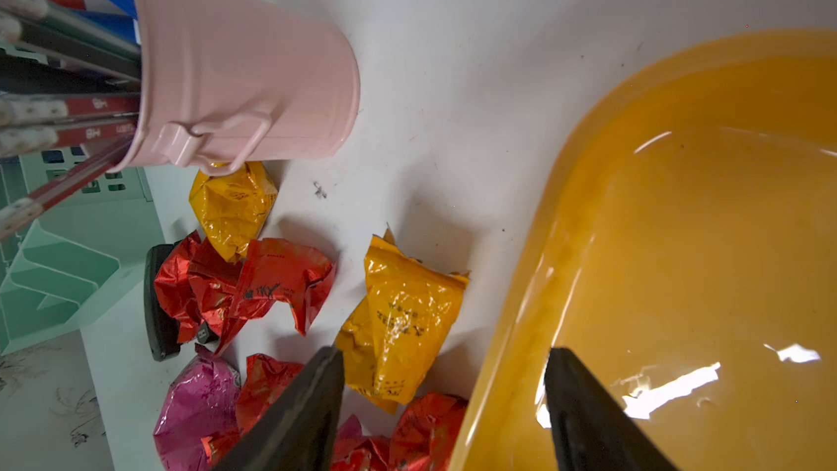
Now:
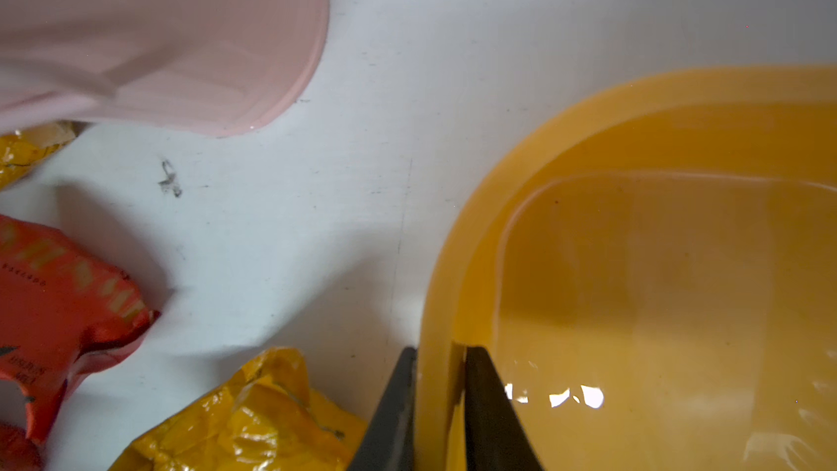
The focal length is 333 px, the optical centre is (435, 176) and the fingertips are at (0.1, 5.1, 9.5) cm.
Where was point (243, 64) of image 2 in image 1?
[318, 99]
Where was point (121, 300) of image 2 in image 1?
[316, 257]
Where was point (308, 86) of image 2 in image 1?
[359, 103]
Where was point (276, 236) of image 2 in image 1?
[374, 193]
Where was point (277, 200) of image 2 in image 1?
[367, 173]
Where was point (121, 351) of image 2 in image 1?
[323, 285]
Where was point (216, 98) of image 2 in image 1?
[313, 122]
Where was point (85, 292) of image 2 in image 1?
[300, 255]
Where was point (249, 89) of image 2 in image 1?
[328, 112]
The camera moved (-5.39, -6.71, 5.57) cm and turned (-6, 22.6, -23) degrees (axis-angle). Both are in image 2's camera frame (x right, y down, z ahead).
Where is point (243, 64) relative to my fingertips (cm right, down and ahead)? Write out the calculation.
Same point in image 1: (318, 99)
Lens distortion: small
With the camera's turn undone = (318, 99) rotated by (6, -22.6, 23) degrees = (196, -45)
Parallax in y = -45 - 64 = -109 px
Pixels from centre = -45 - 176 = -221 px
Depth = (focal length · move down - pixels from centre · move ahead) / parallax = (333 · (-6.71) - (-221) · 5.57) / (-109) = (-2234.43 - (-1230.97)) / (-109) = -1003.46 / (-109) = 9.2 cm
Right of the camera ≈ -5.3 cm
Down from the camera ≈ -2.9 cm
From the fingertips = (right, down, depth) - fingertips = (-5.3, -2.9, 9.2) - (0.1, 5.1, 9.5) = (-5.4, -8.0, -0.3) cm
Would the fingertips close on that exact spot? no
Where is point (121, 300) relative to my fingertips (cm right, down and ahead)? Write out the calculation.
Same point in image 1: (316, 257)
Lens distortion: small
With the camera's turn undone = (316, 257) rotated by (6, -22.6, 23) degrees = (115, 141)
Parallax in y = 141 - 300 = -159 px
Pixels from centre = 141 - 176 = -35 px
Depth = (focal length · move down - pixels from centre · move ahead) / parallax = (333 · (-6.71) - (-35) · 5.57) / (-159) = (-2234.43 - (-194.95)) / (-159) = -2039.48 / (-159) = 12.8 cm
Right of the camera ≈ -12.1 cm
Down from the camera ≈ 4.5 cm
From the fingertips = (right, down, depth) - fingertips = (-12.1, 4.5, 12.8) - (0.1, 5.1, 9.5) = (-12.2, -0.6, 3.3) cm
Would the fingertips close on that exact spot? no
